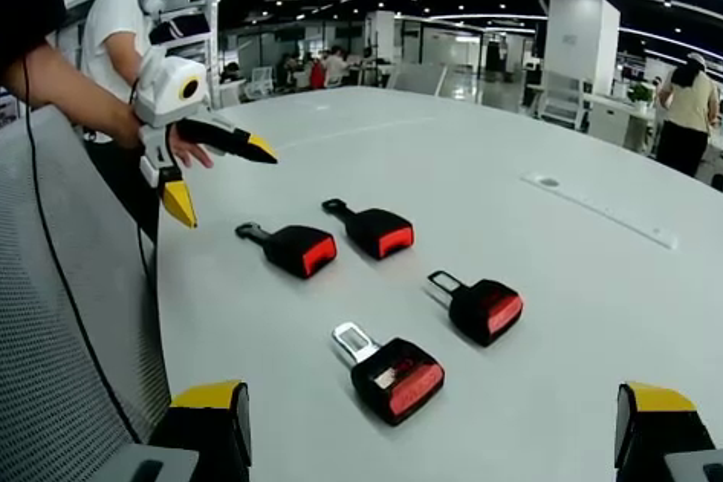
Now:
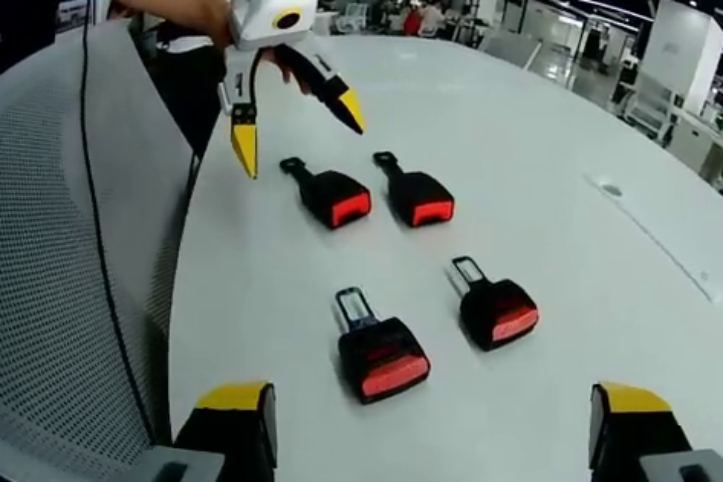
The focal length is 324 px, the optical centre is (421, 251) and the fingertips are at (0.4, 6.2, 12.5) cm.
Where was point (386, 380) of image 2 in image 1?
[409, 395]
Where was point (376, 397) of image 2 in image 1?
[403, 415]
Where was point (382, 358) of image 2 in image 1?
[399, 377]
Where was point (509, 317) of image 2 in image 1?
[497, 309]
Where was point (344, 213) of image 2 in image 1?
[314, 260]
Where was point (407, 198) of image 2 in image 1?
[367, 234]
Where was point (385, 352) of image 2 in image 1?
[399, 371]
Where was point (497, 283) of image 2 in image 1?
[474, 286]
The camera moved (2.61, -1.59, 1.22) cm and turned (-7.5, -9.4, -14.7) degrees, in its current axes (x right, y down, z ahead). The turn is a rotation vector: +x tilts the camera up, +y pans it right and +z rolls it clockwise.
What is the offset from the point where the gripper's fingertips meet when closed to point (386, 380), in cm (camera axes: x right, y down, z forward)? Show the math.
In image 1: (409, 395)
Lens distortion: small
Corrected for the turn = (409, 395) rotated by (7.5, 9.4, 14.7) degrees = (432, 346)
Shift in x = 432 − 386 = 46 px
Pixels from centre = 432 − 421 = 11 px
Depth = (focal length × move right − pixels from centre × move ahead) / shift = (324 × 2.61 − 11 × 1.22) / 46 = (845.64 − 13.42) / 46 = 832.22 / 46 = 18.1 cm
Right of the camera ≈ -2.1 cm
Down from the camera ≈ 7.7 cm
Offset = (right, down, depth) − fingertips = (-2.1, 7.7, 18.1) − (0.4, 6.2, 12.5) = (-2.5, 1.5, 5.6) cm
Between the fingers? no
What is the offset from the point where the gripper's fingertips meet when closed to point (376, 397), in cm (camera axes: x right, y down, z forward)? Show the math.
In image 1: (403, 415)
Lens distortion: large, but it mostly cancels out here
Corrected for the turn = (403, 415) rotated by (7.5, 9.4, 14.7) degrees = (422, 362)
Shift in x = 422 − 376 = 46 px
Pixels from centre = 422 − 421 = 1 px
Depth = (focal length × move right − pixels from centre × move ahead) / shift = (324 × 2.61 − 1 × 1.22) / 46 = (845.64 − 1.22) / 46 = 844.42 / 46 = 18.4 cm
Right of the camera ≈ -2.8 cm
Down from the camera ≈ 9.0 cm
Offset = (right, down, depth) − fingertips = (-2.8, 9.0, 18.4) − (0.4, 6.2, 12.5) = (-3.2, 2.8, 5.9) cm
Between the fingers? no
